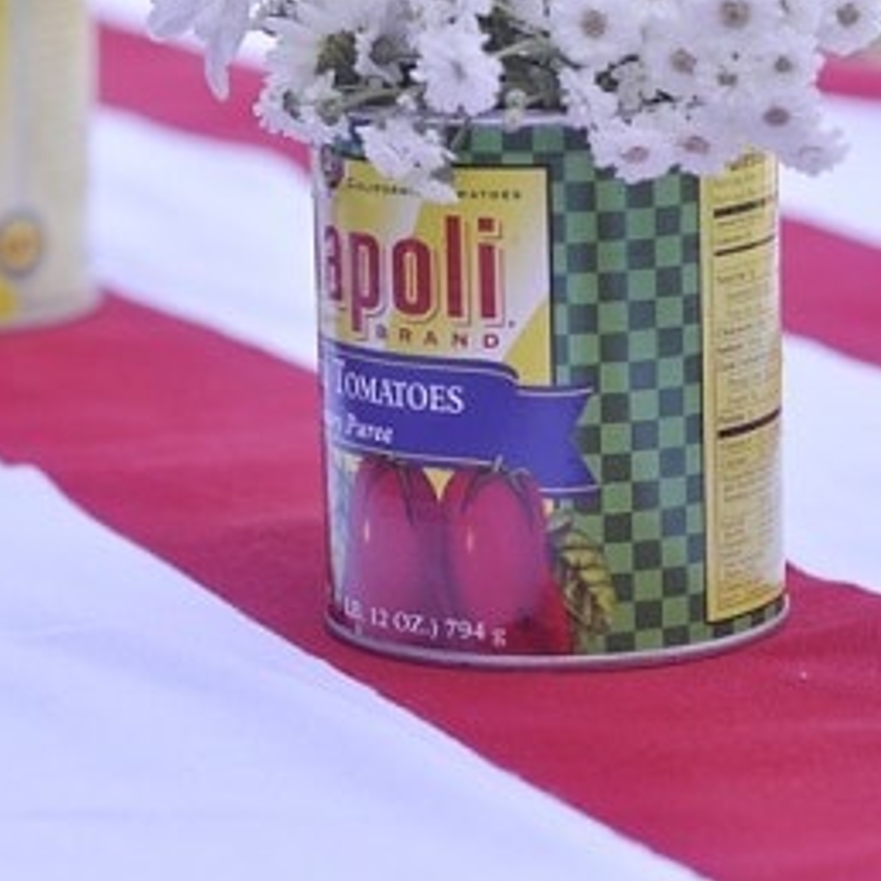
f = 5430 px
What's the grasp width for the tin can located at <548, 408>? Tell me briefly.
Around 0.100 metres, I'd say.

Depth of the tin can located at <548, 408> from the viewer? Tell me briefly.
Depth: 1.180 metres.

